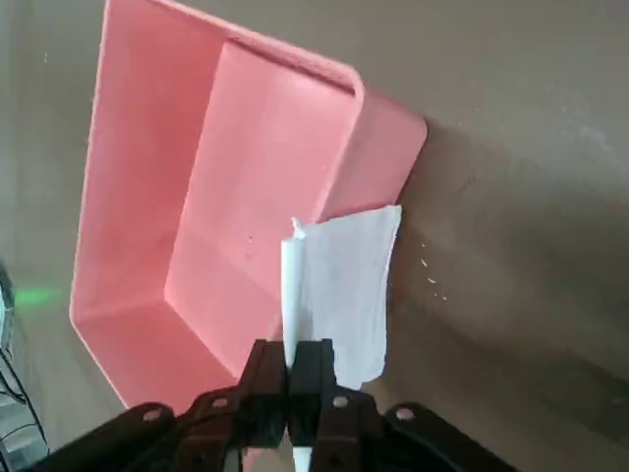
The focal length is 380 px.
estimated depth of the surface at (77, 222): 24 in
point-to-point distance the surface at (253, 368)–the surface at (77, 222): 24 in
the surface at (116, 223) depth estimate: 15 in
